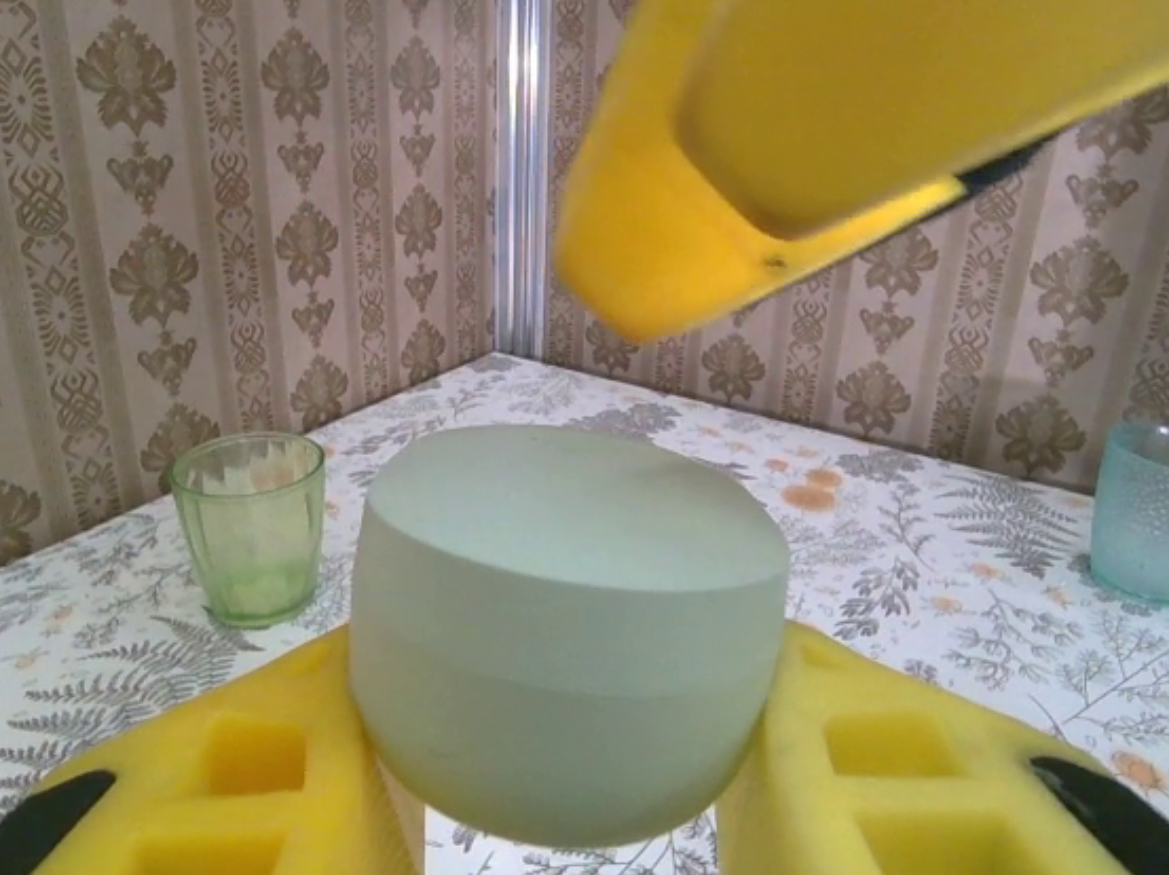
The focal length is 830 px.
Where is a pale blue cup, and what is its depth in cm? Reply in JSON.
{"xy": [1161, 480], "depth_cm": 48.3}
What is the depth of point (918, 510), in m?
0.620
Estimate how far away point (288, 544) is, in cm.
45.3
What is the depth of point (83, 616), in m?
0.472
